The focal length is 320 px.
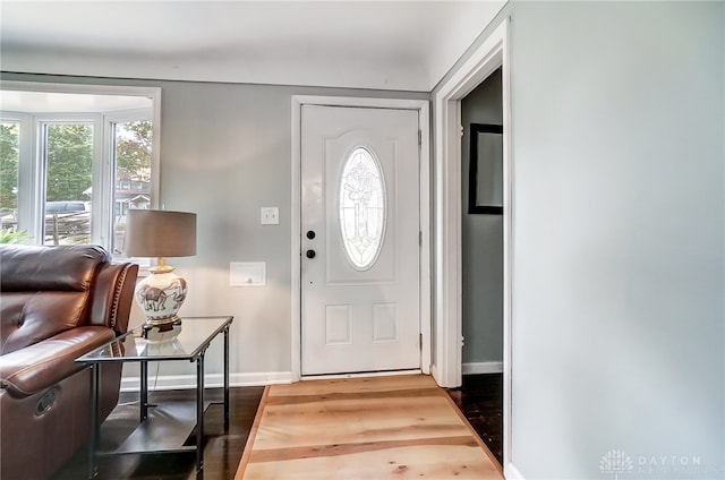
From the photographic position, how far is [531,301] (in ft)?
4.16

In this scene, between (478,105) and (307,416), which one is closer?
(307,416)

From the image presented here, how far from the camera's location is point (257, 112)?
7.47 feet

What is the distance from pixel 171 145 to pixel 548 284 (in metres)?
2.38

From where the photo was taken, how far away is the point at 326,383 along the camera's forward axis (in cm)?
229

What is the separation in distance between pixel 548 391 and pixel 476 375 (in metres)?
1.33

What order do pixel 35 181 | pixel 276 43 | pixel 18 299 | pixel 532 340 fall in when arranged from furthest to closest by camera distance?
pixel 35 181
pixel 276 43
pixel 18 299
pixel 532 340

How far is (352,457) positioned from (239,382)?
3.54 feet

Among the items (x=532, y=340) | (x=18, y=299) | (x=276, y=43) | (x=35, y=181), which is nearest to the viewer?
(x=532, y=340)

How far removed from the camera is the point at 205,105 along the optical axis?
7.34ft

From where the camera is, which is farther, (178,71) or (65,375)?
(178,71)

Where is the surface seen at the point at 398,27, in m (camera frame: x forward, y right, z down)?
(1.92, 0.21, -1.27)

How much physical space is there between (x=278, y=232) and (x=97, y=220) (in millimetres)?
1337

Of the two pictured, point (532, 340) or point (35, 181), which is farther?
point (35, 181)

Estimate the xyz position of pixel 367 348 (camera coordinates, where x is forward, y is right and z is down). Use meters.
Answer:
(2.39, 0.04, 0.80)

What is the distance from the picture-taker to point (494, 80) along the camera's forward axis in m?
2.40

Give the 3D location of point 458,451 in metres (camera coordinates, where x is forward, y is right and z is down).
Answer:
(1.58, 0.47, 1.04)

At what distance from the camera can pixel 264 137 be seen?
7.47 feet

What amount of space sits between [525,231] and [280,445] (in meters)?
1.56

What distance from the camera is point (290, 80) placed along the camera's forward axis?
228cm

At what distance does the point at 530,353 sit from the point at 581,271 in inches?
16.8

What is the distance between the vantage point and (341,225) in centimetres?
235

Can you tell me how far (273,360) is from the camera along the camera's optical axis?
7.51 ft
